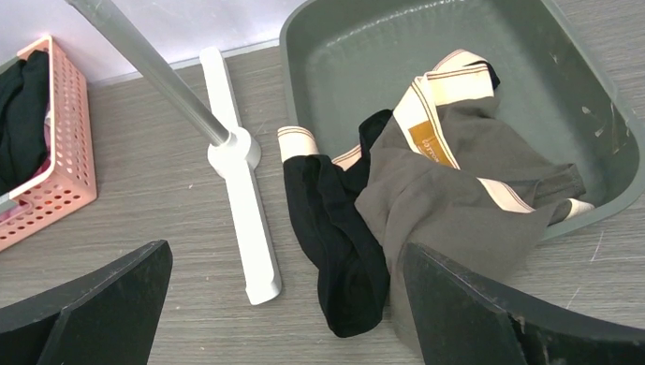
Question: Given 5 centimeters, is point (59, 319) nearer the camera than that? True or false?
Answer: false

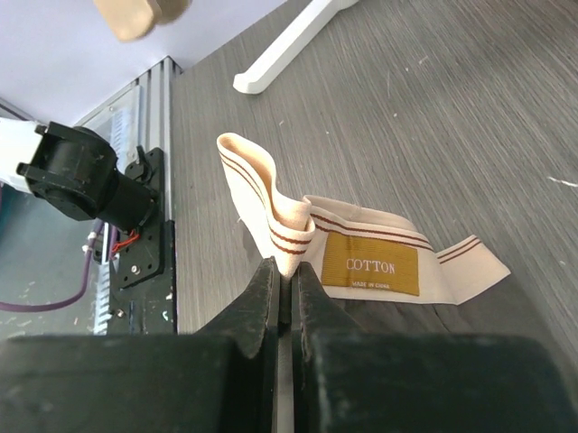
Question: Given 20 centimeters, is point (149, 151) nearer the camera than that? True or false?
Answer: false

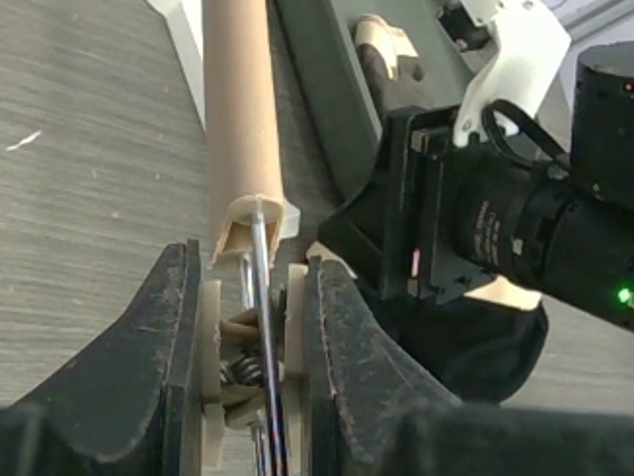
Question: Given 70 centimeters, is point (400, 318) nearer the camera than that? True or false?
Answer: true

